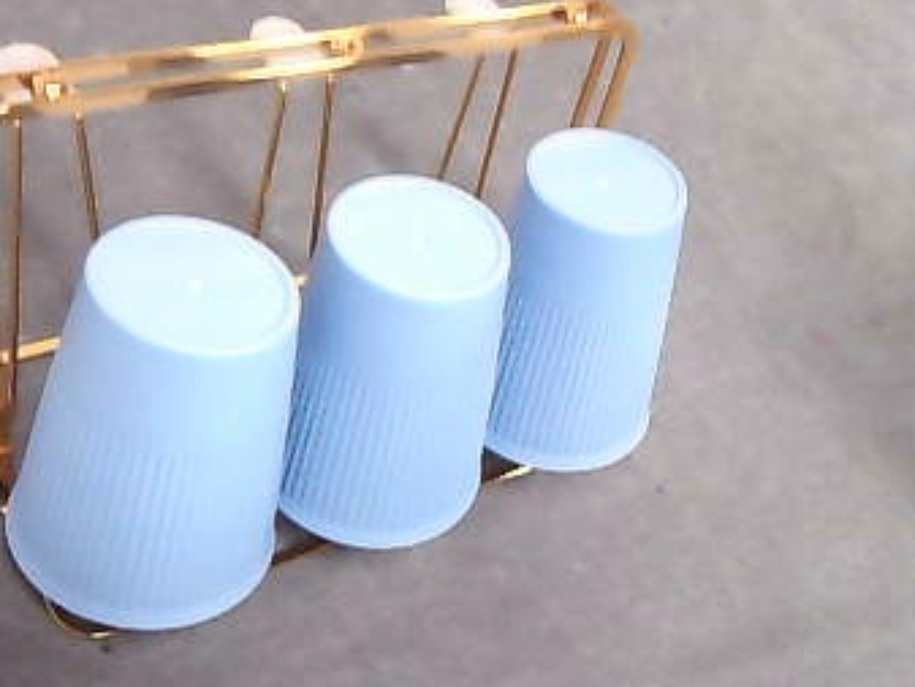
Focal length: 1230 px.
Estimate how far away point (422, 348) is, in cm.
37.5
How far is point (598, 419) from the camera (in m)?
0.458
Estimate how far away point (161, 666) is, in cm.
42.6
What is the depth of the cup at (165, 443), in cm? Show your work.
Actual size ≈ 13.1 cm
Edge pixels: (113, 627), (227, 227)
Size in the image = sqrt((227 - 113)^2 + (627 - 227)^2) = 416 px
Depth = focal length * actual size / size in the image = 1230 * 13.1 / 416 = 38.7 cm
